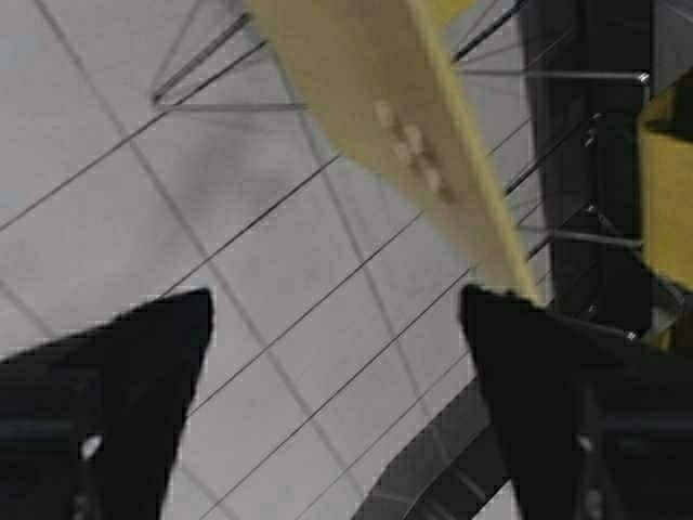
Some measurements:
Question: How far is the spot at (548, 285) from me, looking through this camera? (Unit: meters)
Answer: 2.02 metres

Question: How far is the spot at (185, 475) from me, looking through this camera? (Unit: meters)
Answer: 1.41 metres

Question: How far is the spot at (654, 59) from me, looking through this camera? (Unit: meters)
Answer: 1.52 metres

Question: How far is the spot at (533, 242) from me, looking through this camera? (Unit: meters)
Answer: 1.85 metres

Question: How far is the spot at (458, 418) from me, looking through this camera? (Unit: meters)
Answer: 1.99 metres

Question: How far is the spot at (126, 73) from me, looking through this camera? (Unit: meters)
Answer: 1.01 metres

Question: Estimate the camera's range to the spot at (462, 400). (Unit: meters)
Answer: 1.97 metres

